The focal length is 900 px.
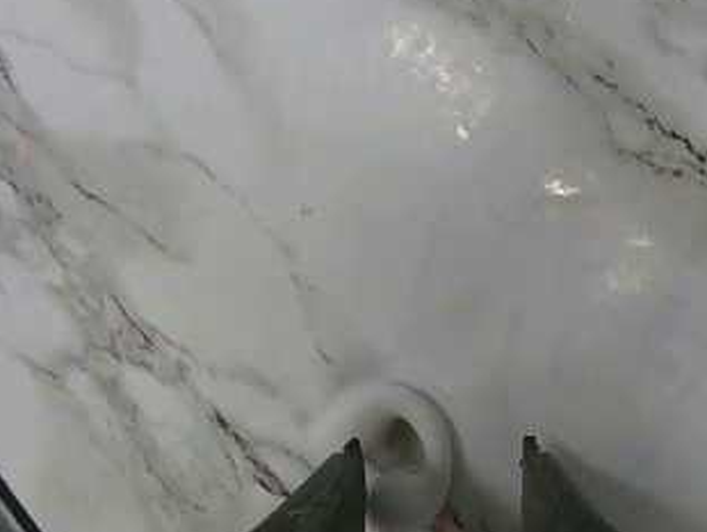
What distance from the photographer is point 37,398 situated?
21.2 centimetres

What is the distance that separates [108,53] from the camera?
7.28 inches

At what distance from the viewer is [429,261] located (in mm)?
153

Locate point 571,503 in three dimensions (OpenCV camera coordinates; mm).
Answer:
(28, 30, 111)

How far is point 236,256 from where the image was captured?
0.17 metres

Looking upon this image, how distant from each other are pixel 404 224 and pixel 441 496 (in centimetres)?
4.8

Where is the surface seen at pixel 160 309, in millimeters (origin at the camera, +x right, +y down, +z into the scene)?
(-38, 9, 188)

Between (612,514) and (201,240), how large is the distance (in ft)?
0.30

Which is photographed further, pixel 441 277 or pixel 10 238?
pixel 10 238

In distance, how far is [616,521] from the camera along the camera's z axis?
140 mm

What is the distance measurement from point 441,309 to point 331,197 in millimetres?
28

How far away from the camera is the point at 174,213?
18.2 centimetres

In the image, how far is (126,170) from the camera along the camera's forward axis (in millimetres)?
187

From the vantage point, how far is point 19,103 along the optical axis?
0.658 feet

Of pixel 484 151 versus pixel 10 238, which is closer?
pixel 484 151

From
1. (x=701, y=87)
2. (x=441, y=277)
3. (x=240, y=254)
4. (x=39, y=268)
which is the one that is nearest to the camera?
(x=701, y=87)

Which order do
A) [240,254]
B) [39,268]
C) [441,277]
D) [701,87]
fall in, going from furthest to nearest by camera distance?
[39,268] → [240,254] → [441,277] → [701,87]

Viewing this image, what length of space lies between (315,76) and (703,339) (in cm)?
7.9

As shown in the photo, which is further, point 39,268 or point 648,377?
point 39,268

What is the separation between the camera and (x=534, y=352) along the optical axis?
0.14 metres

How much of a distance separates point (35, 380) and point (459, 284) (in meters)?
0.11

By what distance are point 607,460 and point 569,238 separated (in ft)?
0.12

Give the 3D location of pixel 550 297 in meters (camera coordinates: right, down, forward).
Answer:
(0.032, 0.005, 0.142)
